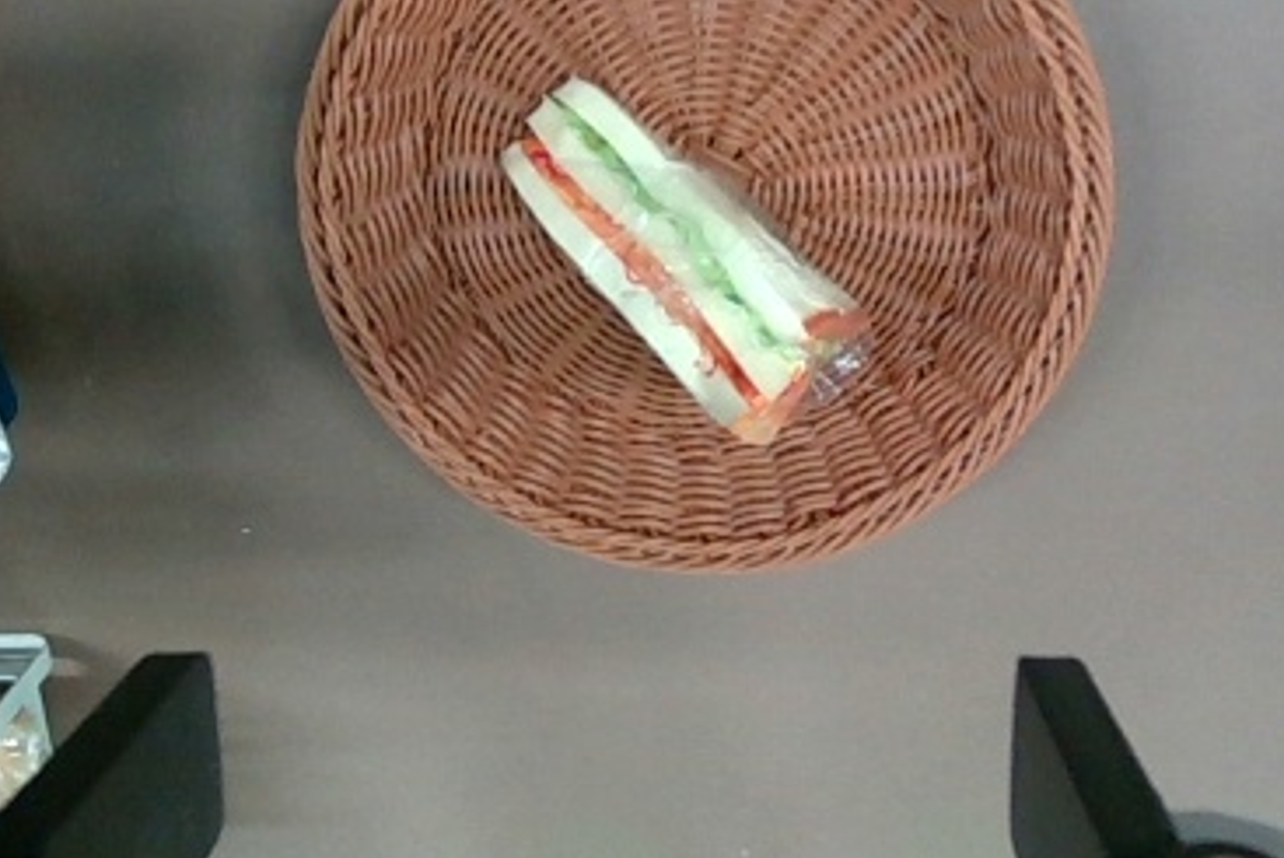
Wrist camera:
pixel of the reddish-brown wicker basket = (x=981, y=15)
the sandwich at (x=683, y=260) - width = 0.057 m
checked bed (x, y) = Not found
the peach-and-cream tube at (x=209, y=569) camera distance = Not in the image
